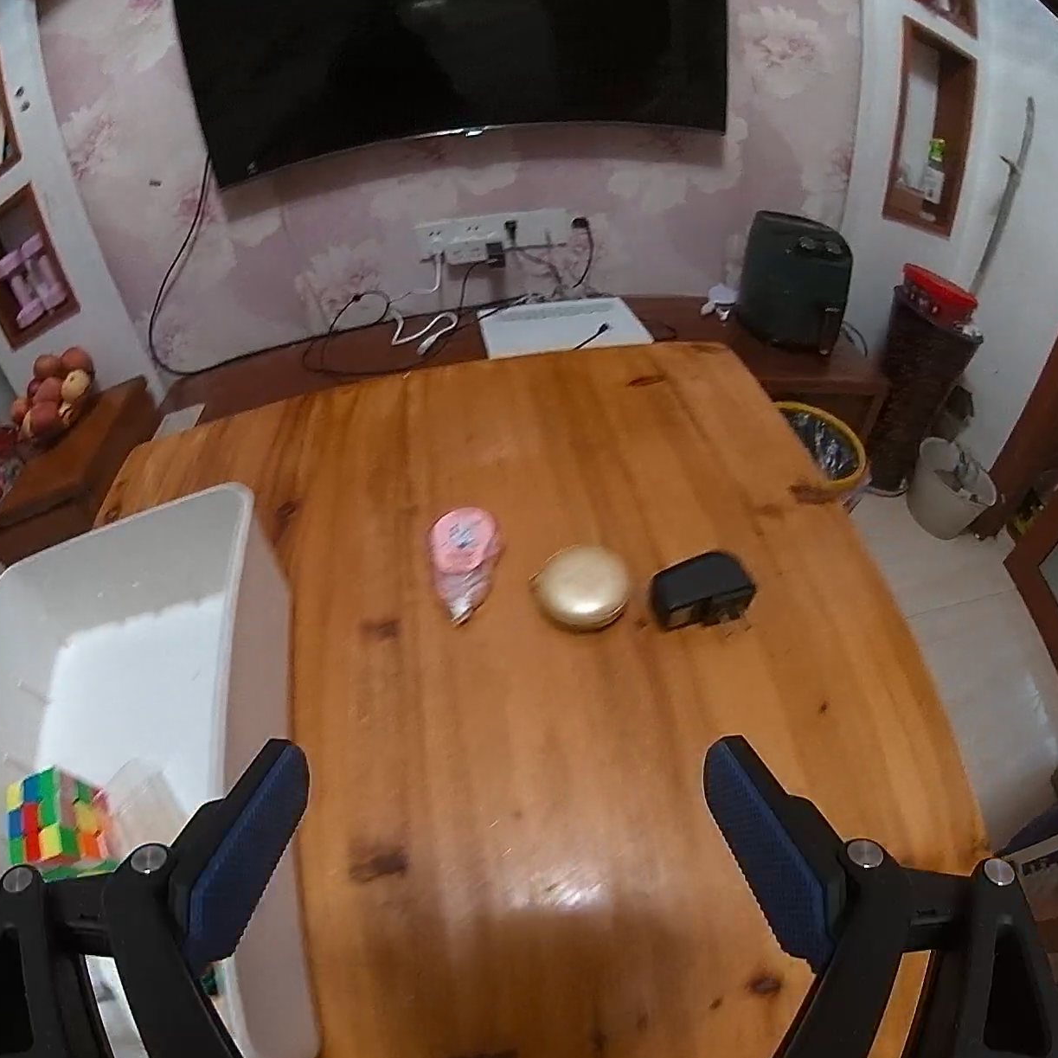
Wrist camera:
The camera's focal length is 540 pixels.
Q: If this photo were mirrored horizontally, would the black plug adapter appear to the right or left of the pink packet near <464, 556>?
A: left
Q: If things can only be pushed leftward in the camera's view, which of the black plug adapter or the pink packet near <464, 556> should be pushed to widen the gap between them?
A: the pink packet
